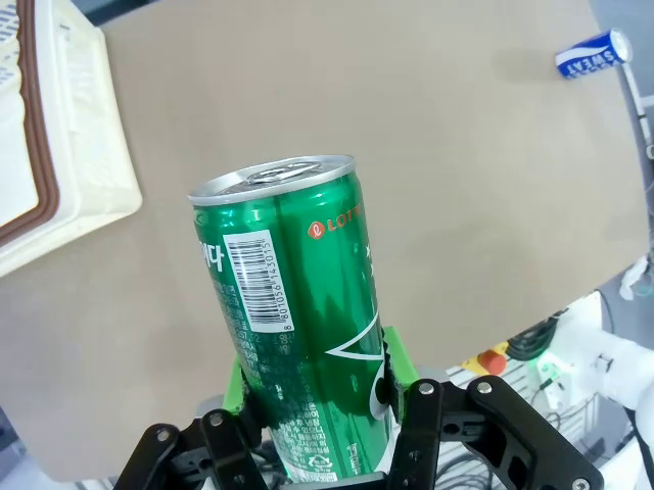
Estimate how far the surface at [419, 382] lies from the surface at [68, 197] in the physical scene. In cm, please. roughly 26.2 cm
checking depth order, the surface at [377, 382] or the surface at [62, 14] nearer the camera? the surface at [377, 382]
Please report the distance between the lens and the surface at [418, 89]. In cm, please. roughly 43.9 cm
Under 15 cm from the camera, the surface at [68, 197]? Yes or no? no
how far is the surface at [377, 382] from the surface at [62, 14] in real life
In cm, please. roughly 39.2 cm
